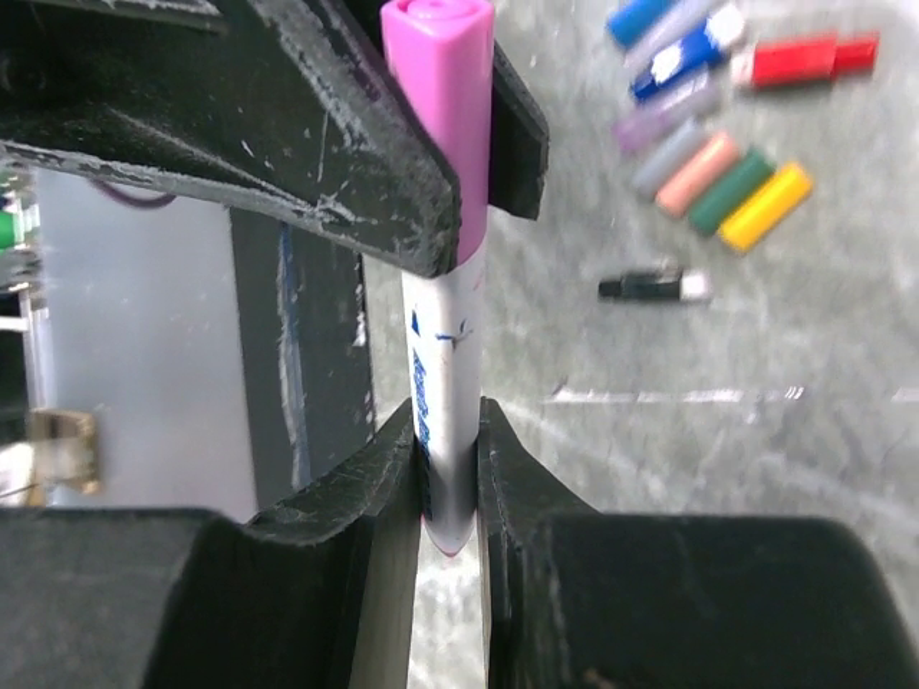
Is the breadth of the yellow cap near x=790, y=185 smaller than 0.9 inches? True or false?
True
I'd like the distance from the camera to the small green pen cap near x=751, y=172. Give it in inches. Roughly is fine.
8 inches
